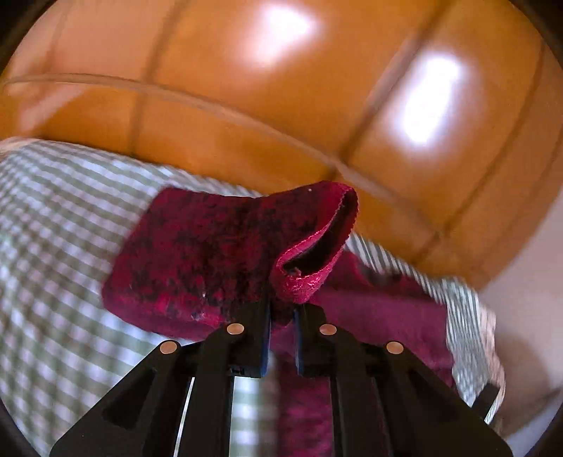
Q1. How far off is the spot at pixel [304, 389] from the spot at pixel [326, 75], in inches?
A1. 15.6 in

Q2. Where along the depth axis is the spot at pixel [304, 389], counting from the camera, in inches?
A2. 7.0 in

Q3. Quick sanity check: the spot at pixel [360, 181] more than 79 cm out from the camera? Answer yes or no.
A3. no

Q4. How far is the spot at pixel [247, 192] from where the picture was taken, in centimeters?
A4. 36.1 cm

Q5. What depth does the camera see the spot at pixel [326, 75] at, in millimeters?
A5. 247 mm

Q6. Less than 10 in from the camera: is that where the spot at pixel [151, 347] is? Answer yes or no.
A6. yes

